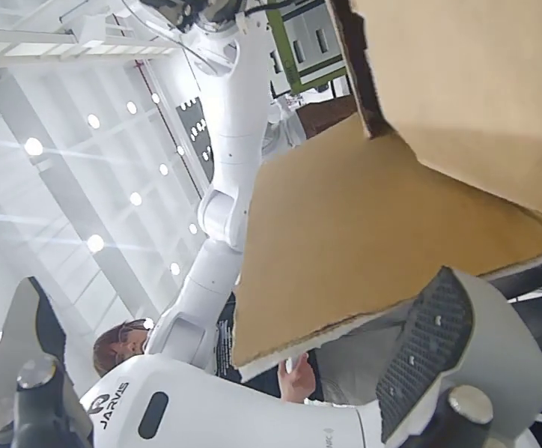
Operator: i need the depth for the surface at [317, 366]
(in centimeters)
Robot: 89.5 centimeters
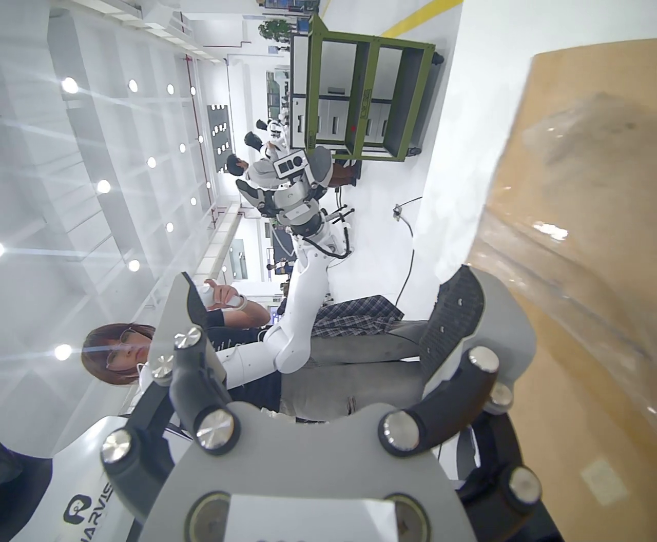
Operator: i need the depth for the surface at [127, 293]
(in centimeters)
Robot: 434.6 centimeters
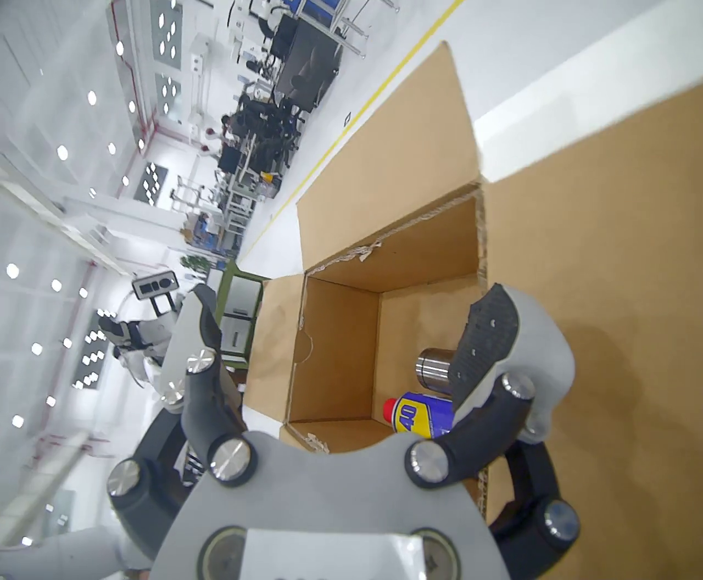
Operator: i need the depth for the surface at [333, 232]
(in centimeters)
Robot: 34.3 centimeters
